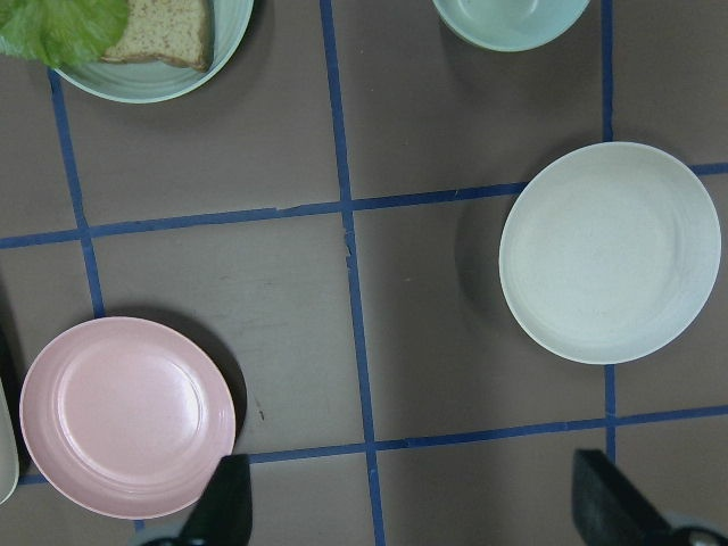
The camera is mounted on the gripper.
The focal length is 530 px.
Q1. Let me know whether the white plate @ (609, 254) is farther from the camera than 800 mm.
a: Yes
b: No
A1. b

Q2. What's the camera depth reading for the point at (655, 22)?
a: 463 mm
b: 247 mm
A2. a

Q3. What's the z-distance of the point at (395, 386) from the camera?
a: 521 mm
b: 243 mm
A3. a

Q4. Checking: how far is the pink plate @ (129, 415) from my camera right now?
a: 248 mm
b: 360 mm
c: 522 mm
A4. c

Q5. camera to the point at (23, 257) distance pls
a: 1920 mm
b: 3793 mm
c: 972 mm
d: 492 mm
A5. d

